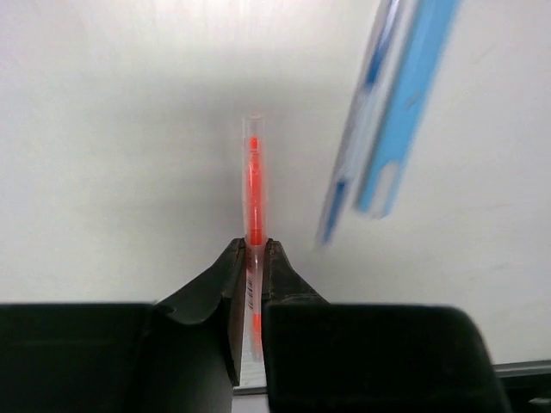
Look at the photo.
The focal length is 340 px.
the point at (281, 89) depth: 7 in
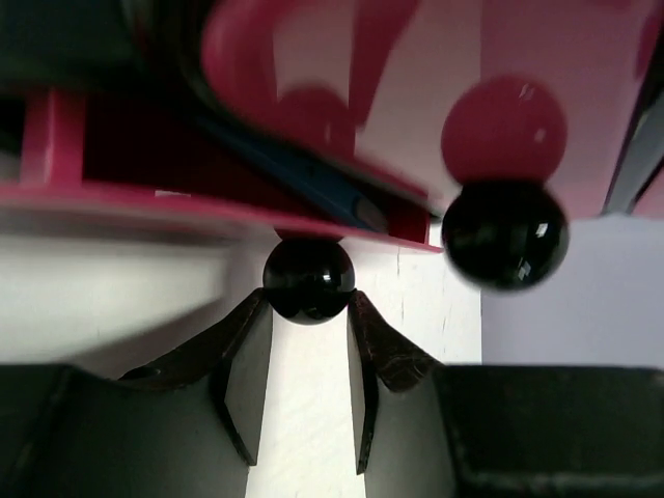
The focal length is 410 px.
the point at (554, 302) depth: 20 in
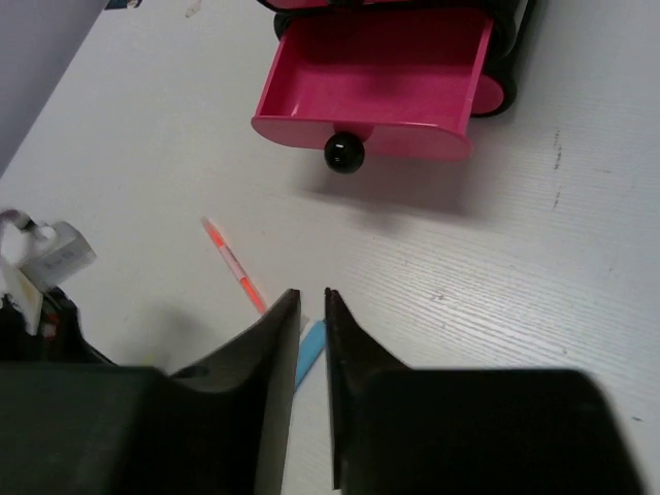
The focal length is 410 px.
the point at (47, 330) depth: 11 in
